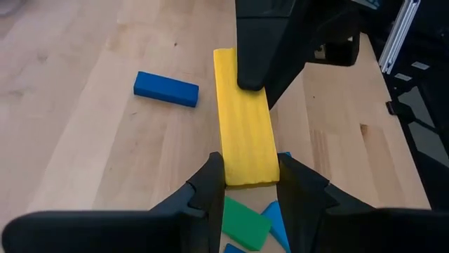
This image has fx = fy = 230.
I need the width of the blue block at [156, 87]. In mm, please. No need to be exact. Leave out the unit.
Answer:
27
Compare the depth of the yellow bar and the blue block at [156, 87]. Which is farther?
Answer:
blue block
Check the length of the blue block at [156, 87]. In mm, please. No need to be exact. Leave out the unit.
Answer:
71
